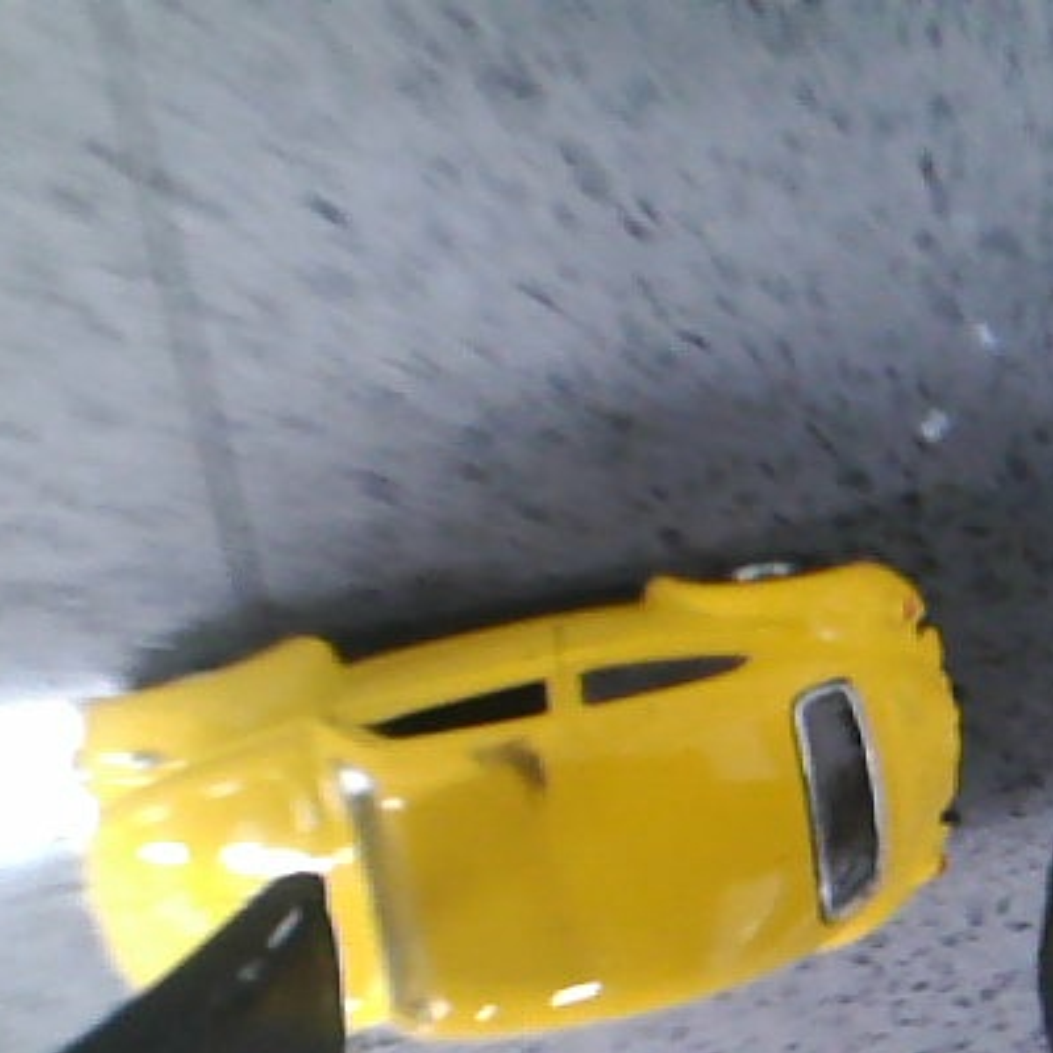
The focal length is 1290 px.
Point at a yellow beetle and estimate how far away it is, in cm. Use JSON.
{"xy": [617, 809], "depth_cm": 13.8}
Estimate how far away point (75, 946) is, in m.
0.167
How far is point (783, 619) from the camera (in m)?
0.147
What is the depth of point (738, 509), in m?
0.166
